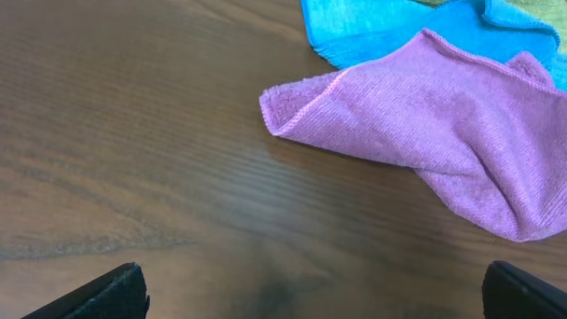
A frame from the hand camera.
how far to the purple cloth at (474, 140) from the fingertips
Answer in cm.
18.4
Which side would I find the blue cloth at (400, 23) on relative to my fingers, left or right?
right
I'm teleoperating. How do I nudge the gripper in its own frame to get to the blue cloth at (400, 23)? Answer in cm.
8.3 right, 5.3 up and 27.8 forward
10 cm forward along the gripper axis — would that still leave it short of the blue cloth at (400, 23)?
yes
